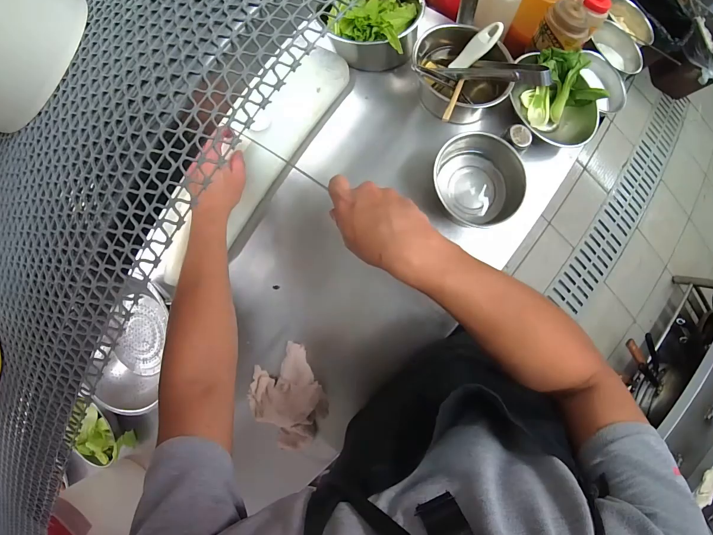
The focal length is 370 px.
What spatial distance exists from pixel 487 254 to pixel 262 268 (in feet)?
1.134

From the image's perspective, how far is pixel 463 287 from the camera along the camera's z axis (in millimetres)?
301

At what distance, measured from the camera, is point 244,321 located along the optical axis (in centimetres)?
56.6

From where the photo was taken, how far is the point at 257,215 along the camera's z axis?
1.812 feet

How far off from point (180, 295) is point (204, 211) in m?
0.114

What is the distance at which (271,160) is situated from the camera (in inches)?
20.64

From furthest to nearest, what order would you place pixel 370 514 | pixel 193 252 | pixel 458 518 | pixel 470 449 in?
1. pixel 193 252
2. pixel 470 449
3. pixel 370 514
4. pixel 458 518

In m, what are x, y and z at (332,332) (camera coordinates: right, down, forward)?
(-0.036, 0.099, 0.546)

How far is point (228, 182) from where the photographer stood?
17.61 inches

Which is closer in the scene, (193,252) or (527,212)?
(193,252)

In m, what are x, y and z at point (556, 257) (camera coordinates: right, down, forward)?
(0.795, -0.054, 1.298)

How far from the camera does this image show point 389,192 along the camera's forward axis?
359 mm

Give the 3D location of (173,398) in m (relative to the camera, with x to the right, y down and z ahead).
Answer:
(-0.170, 0.122, 0.297)

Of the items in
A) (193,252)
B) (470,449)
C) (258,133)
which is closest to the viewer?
(470,449)

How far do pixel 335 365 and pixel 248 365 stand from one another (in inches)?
5.59

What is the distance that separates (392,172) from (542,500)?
0.451 m

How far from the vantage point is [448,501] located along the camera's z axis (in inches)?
7.47

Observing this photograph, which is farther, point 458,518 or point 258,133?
point 258,133

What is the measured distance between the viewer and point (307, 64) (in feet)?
1.659

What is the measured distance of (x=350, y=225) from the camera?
0.343m

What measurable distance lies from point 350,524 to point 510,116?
1.880 ft

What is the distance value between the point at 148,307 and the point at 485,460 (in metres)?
0.541
